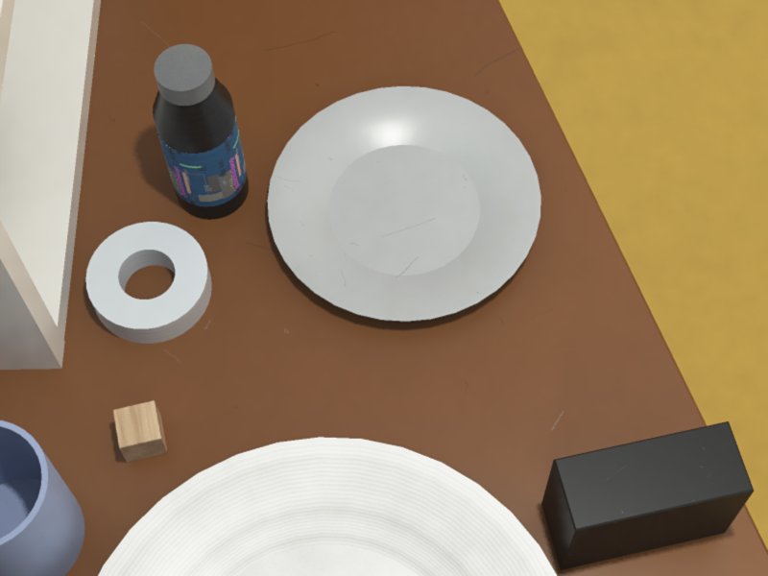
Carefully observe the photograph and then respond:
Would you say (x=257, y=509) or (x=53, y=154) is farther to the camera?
(x=53, y=154)

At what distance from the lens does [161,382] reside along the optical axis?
0.749m

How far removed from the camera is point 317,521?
70.3cm

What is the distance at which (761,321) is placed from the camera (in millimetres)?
1566

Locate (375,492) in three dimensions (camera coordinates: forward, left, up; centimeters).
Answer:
(70.5, 0.4, -10.7)

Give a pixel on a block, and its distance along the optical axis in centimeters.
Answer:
(140, 431), 71.2 centimeters

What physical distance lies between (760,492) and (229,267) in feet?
2.895

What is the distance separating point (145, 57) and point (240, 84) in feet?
0.212

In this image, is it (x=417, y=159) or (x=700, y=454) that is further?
(x=417, y=159)

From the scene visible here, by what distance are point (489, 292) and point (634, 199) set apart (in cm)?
92.9

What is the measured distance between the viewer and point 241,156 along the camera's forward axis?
2.530 feet

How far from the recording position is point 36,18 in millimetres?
846

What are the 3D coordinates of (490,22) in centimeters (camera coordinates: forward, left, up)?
(86.0, -6.7, 16.8)

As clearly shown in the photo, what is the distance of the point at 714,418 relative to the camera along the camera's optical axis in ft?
4.960

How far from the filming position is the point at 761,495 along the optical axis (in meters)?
1.470

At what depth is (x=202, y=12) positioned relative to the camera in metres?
0.867

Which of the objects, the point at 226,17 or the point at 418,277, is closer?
the point at 418,277

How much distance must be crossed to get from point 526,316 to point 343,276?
10.6 cm
